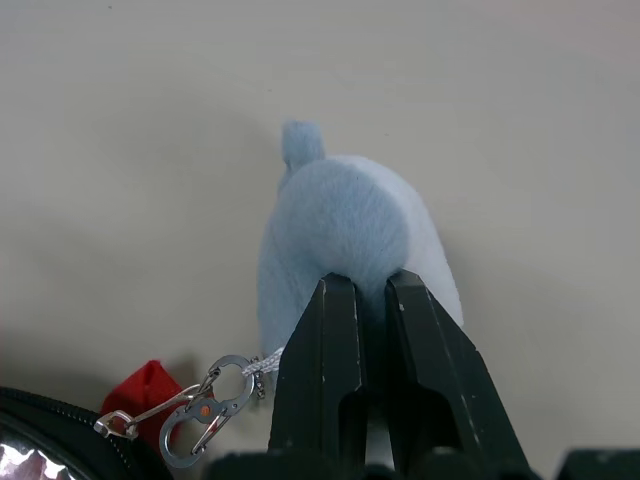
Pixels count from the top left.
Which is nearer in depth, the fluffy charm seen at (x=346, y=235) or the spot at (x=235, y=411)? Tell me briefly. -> The fluffy charm seen at (x=346, y=235) is nearer the lens.
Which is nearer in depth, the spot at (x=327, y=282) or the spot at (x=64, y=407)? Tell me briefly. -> The spot at (x=327, y=282) is nearer the lens.
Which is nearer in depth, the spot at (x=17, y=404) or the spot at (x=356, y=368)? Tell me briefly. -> The spot at (x=356, y=368) is nearer the lens.
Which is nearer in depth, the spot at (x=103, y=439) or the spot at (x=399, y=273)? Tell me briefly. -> The spot at (x=399, y=273) is nearer the lens.
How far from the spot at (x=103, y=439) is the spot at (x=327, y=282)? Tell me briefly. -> 10.1 cm
